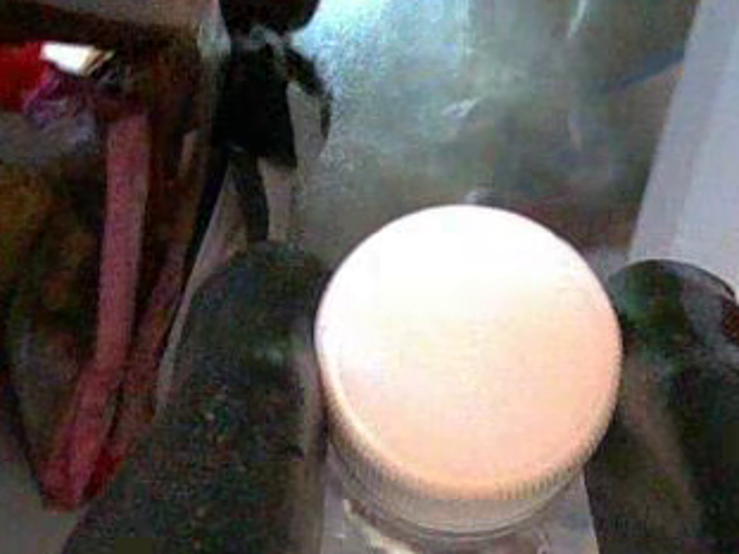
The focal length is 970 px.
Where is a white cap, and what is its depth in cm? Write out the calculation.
Position in the image: (466, 329)
Edge pixels: (468, 208), (468, 531)
Apparent size = 531 − 208 = 323 px
Physical size ≈ 3.0 cm
Distance = focal length × physical size / apparent size = 970 × 3.0 / 323 = 9.0 cm
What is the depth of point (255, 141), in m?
0.390
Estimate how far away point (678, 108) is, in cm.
18.7
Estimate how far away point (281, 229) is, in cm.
39.8
